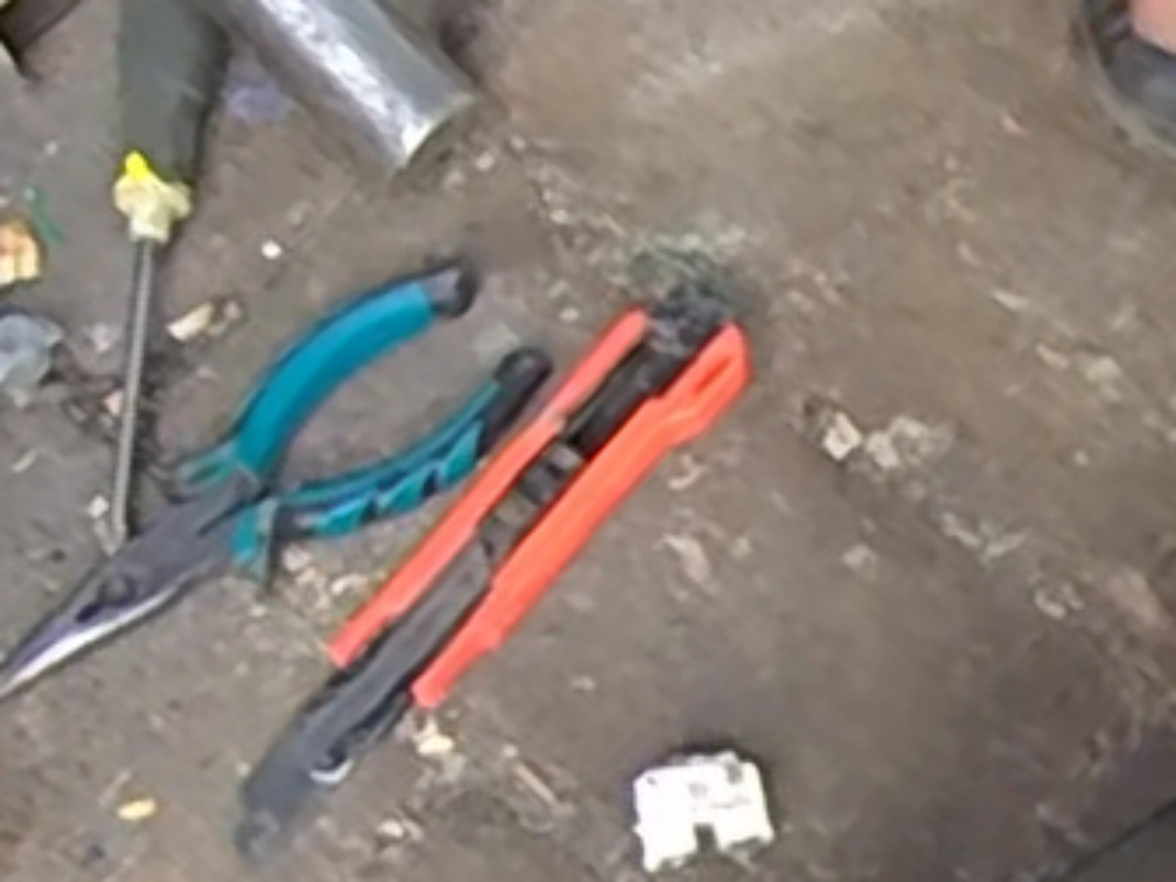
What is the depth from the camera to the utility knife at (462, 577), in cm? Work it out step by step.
Opposite edges: (726, 316), (234, 834)
True size across the view ≈ 17.9 cm
Size in the image = √((726 - 234)² + (834 - 316)²) = 714 px
Focal length ≈ 2070 px
Depth = focal length × true size / size in the image = 2070 × 17.9 / 714 = 51.9 cm
